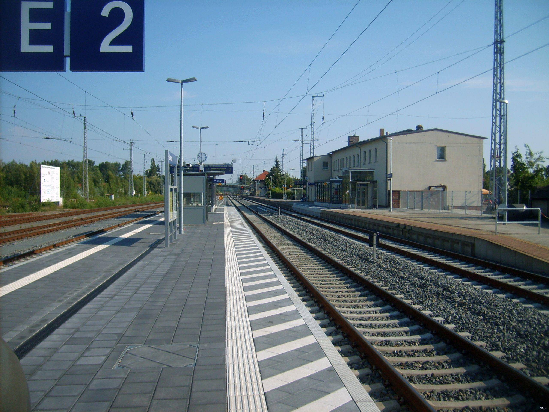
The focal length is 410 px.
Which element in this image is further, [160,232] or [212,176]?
[212,176]

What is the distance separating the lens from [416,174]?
41531 mm

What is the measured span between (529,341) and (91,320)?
587cm

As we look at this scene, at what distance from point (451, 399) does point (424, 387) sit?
0.84 feet

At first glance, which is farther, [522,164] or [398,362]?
[522,164]

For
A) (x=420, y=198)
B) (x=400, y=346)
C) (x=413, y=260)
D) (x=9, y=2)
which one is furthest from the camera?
(x=420, y=198)

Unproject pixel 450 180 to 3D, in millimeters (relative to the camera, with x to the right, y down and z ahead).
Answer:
(17769, -2560, 41750)

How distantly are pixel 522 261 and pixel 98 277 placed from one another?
10278mm

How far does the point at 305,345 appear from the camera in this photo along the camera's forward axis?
4941 millimetres

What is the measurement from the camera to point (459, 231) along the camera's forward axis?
15.0m

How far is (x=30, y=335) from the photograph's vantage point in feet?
16.9

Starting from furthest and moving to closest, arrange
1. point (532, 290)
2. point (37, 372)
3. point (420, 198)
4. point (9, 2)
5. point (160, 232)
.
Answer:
point (420, 198) → point (160, 232) → point (532, 290) → point (9, 2) → point (37, 372)

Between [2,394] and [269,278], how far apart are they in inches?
275

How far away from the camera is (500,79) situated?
73.3 ft

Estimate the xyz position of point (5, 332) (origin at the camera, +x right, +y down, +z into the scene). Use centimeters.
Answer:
(-340, 160, 524)

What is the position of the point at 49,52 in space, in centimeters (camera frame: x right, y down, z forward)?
(-356, -243, 654)

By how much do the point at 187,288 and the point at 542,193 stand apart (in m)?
20.4

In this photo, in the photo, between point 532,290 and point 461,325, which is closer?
point 461,325

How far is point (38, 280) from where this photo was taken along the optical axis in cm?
833

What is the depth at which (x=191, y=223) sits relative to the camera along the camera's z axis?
21.5m

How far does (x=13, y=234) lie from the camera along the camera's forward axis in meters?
16.9

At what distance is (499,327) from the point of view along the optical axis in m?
5.70

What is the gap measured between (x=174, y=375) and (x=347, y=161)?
53.1 meters
